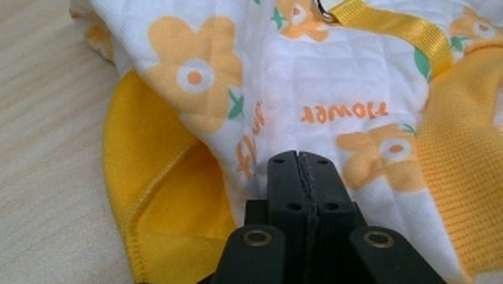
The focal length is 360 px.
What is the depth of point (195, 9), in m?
0.09
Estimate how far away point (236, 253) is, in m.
0.07
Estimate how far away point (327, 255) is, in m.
0.08
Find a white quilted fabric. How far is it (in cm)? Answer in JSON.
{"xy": [281, 83], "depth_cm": 11.0}
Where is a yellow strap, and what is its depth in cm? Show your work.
Location: (355, 15)
Endpoints: (346, 2), (450, 59)
Apparent span = √((450 − 346)² + (59 − 2)²) = 119 px
True span ≈ 4.5 cm
Depth = focal length × true span ÷ apparent span = 360 × 4.5 ÷ 119 = 13.6 cm
